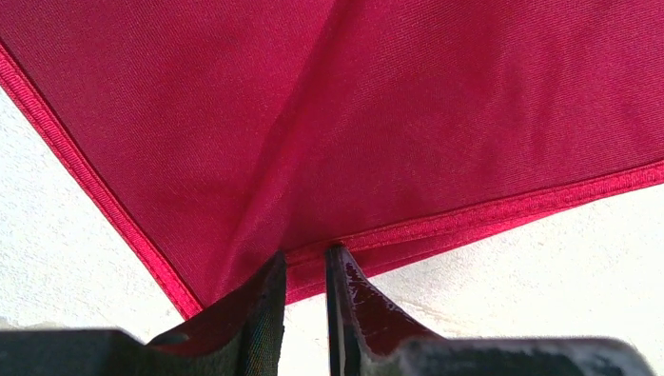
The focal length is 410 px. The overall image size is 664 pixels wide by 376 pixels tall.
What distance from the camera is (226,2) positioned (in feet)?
0.35

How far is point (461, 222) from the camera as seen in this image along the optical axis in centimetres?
14.5

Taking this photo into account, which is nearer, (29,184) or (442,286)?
(29,184)

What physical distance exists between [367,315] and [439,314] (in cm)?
9.7

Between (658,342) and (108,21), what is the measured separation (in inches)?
10.33

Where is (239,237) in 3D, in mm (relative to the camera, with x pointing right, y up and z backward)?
(-32, -17, -143)

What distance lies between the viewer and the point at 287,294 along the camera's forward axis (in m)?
0.16

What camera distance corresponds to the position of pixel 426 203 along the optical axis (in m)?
0.14

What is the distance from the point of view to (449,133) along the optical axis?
0.424 feet

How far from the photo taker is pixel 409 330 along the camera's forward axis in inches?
3.12

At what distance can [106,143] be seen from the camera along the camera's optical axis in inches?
4.95

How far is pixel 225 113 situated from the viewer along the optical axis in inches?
4.91

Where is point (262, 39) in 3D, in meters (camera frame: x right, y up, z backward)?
(-0.020, 0.042, -0.114)

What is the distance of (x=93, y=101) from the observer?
0.12 metres

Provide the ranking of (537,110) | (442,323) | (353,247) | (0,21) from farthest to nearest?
(442,323)
(353,247)
(537,110)
(0,21)

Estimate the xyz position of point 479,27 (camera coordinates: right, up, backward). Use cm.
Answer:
(4.2, 4.5, -11.4)

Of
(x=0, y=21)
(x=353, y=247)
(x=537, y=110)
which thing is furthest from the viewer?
(x=353, y=247)

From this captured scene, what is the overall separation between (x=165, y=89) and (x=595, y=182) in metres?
0.14

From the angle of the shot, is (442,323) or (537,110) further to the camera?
(442,323)

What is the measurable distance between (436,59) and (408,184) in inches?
1.61

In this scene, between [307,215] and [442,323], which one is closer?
[307,215]

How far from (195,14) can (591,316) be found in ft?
0.66

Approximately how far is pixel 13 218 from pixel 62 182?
2.4 cm
